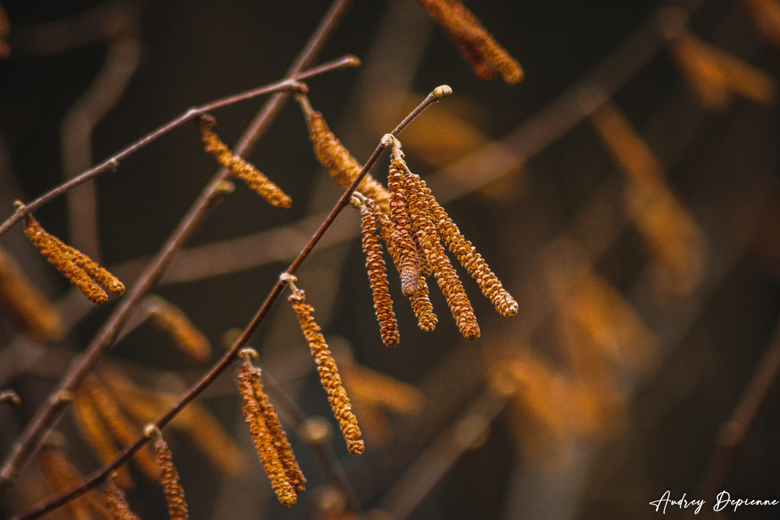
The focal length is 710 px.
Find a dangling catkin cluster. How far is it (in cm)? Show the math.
Location: (327, 374)
Endpoints: (293, 288), (359, 454)
Size in the image = √((359 − 293)² + (454 − 288)²) = 179 px
Actual size ≈ 4.3 cm
Distance = focal length × actual size ÷ size in the image = 710 × 4.3 ÷ 179 = 17.1 cm
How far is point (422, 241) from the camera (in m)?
0.16
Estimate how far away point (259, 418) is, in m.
0.18
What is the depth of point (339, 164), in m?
0.18
